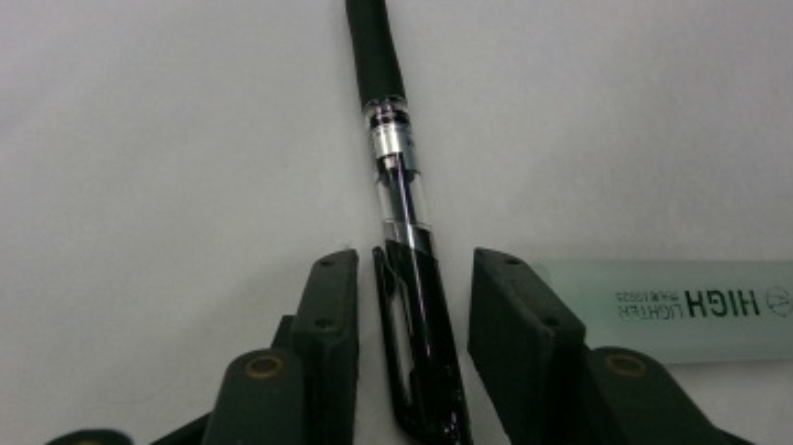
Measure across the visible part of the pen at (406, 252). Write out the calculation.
True size ≈ 1.4 cm
Edge pixels: (375, 259), (433, 247)
Apparent size = √((433 - 375)² + (259 - 247)²) = 59 px
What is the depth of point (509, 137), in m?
0.135
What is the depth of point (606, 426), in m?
0.060
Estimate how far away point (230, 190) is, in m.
0.121
